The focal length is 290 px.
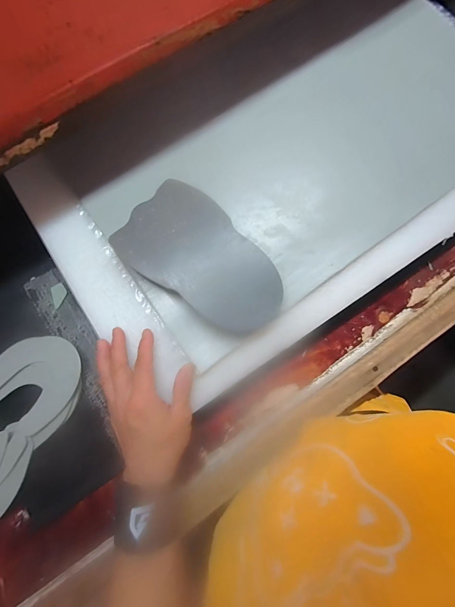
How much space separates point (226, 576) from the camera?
0.212 metres

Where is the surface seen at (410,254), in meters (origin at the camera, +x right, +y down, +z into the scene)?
(0.215, -0.058, 0.341)

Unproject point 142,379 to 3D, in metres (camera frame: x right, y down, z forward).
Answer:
(-0.083, 0.074, 0.284)

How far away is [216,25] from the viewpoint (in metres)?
0.310

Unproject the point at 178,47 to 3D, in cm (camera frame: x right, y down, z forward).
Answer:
(-5.1, -26.7, 30.4)

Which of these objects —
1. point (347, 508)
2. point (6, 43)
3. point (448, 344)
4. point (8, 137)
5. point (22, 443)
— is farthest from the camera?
point (448, 344)

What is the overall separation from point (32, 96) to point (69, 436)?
0.343m

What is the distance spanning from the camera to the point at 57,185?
350 millimetres

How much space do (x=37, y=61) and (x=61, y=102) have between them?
0.111 ft

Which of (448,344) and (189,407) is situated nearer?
(189,407)

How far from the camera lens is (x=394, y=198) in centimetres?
36.8

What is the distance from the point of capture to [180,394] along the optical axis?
291 mm

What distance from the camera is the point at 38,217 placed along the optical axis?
1.139 ft

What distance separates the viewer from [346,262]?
33.4 centimetres

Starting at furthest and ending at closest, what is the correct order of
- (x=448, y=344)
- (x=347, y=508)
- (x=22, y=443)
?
(x=448, y=344) → (x=22, y=443) → (x=347, y=508)

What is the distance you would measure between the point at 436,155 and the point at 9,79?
477mm

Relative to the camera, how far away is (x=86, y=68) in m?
0.272

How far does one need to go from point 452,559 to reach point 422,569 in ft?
0.052

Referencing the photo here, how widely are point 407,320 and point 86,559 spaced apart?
448 mm

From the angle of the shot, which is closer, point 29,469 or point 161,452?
point 161,452

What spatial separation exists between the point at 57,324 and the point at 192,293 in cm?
18.3

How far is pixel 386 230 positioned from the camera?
1.144ft

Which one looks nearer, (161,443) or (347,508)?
(347,508)
